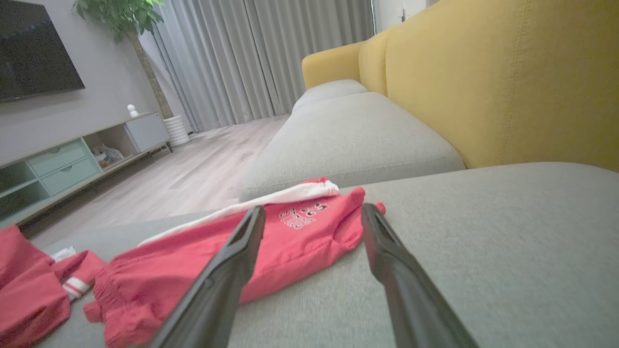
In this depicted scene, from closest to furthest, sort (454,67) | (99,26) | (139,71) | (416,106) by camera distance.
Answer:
(454,67) → (416,106) → (99,26) → (139,71)

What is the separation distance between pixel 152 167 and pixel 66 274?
247.3 cm

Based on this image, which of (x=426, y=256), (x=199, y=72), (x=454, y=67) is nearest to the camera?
(x=426, y=256)

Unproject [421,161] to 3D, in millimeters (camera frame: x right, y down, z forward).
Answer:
(250, -71, 531)

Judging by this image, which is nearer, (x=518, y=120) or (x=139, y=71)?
(x=518, y=120)

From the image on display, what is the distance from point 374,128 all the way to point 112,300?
0.680m

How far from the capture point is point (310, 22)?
9.821 feet

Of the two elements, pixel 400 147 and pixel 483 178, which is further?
pixel 400 147

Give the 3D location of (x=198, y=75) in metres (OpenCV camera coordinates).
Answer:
(-1.589, -1.693, 3.379)

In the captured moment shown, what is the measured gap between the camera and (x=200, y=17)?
3.052 m

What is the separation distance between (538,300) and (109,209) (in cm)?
213.7

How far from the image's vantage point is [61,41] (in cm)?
196.4

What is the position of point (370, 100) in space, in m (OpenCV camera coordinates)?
(0.285, -0.436, 1.121)

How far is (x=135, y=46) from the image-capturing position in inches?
102.99

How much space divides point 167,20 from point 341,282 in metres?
4.198

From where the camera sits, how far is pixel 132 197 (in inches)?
68.24

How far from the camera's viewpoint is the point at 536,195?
0.292 meters

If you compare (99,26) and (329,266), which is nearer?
(329,266)

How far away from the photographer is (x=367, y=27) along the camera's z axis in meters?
2.965

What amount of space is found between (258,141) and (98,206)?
1.390 metres

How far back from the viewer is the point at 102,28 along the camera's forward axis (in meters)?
2.458

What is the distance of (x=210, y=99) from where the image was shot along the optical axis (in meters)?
3.517

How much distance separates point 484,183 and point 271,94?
3493mm
